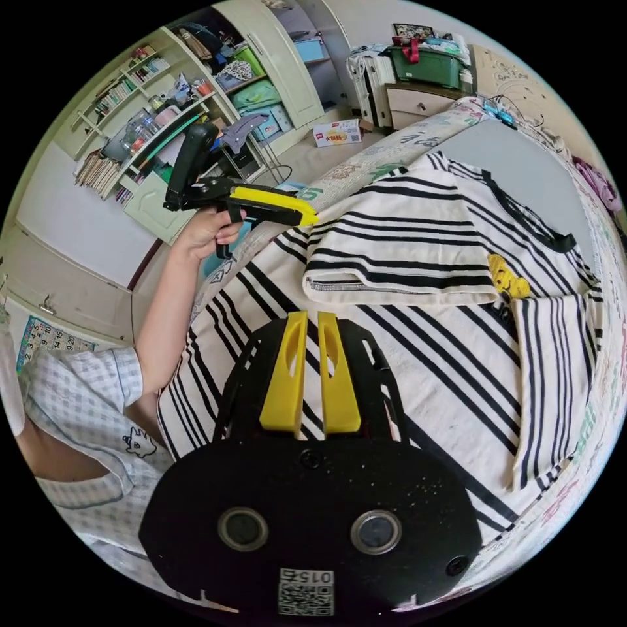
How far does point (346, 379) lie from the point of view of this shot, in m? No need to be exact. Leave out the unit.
0.07
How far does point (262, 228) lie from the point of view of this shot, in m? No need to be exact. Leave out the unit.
0.37
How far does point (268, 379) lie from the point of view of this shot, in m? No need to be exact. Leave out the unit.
0.08
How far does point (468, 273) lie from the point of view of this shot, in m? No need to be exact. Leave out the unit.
0.18
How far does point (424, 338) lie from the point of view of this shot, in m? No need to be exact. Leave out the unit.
0.19
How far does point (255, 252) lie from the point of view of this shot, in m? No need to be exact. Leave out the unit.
0.34
